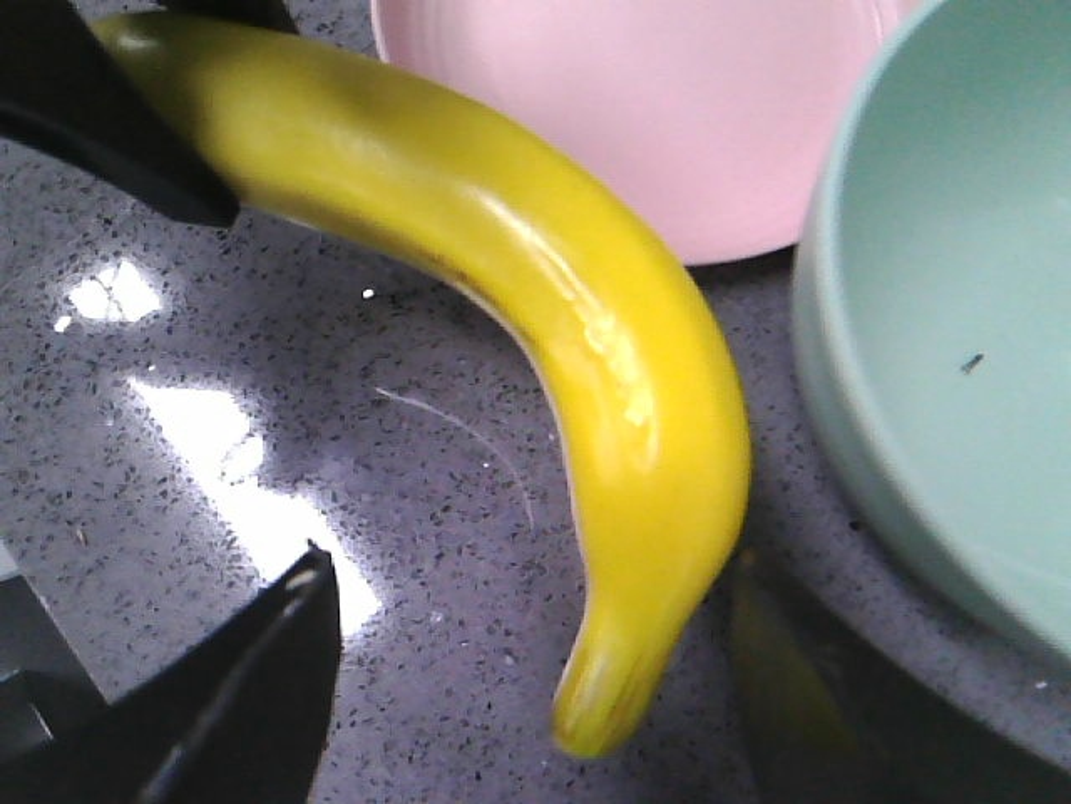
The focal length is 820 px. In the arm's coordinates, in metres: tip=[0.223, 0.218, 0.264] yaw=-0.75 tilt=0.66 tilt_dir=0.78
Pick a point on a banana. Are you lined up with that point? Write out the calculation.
Banana: at (332, 141)
Where the gripper would land if it went straight down: (531, 622)
Offset right in the image ≈ -0.039 m
Offset up in the image ≈ 0.092 m
Image right, in the arm's axes = (cos(yaw), sin(yaw)) = (cos(-0.75), sin(-0.75)) = (0.732, -0.682)
Image up, in the arm's axes = (-sin(yaw), cos(yaw)) = (0.682, 0.732)
Move = offset right × image right + offset up × image up = -0.039 × (0.732, -0.682) + 0.092 × (0.682, 0.732) = (0.034, 0.094) m
Goal = tip + move = (0.223, 0.218) + (0.034, 0.094) = (0.257, 0.312) m
Length of the move = √(0.034² + 0.094²) = 0.100 m
Lined up (within 0.02 m)? 0.100 ≥ 0.02, so no
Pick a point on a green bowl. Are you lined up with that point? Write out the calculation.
Green bowl: at (931, 293)
Where the gripper would land if it went straight down: (531, 622)
Offset right in the image ≈ 0.132 m
Offset up in the image ≈ 0.099 m
Image right, in the arm's axes = (cos(yaw), sin(yaw)) = (cos(-0.75), sin(-0.75)) = (0.732, -0.682)
Image up, in the arm's axes = (-sin(yaw), cos(yaw)) = (0.682, 0.732)
Move = offset right × image right + offset up × image up = 0.132 × (0.732, -0.682) + 0.099 × (0.682, 0.732) = (0.164, -0.018) m
Goal = tip + move = (0.223, 0.218) + (0.164, -0.018) = (0.387, 0.200) m
Length of the move = √(0.164² + (-0.018)²) = 0.165 m
Lined up (within 0.02 m)? 0.165 ≥ 0.02, so no
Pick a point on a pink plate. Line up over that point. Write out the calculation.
Pink plate: at (700, 108)
Where the gripper would land if it went straight down: (531, 622)
Offset right in the image ≈ 0.065 m
Offset up in the image ≈ 0.175 m
Image right, in the arm's axes = (cos(yaw), sin(yaw)) = (cos(-0.75), sin(-0.75)) = (0.732, -0.682)
Image up, in the arm's axes = (-sin(yaw), cos(yaw)) = (0.682, 0.732)
Move = offset right × image right + offset up × image up = 0.065 × (0.732, -0.682) + 0.175 × (0.682, 0.732) = (0.167, 0.084) m
Goal = tip + move = (0.223, 0.218) + (0.167, 0.084) = (0.390, 0.302) m
Length of the move = √(0.167² + 0.084²) = 0.187 m
Lined up before the move (within 0.02 m)? 0.187 ≥ 0.02, so no
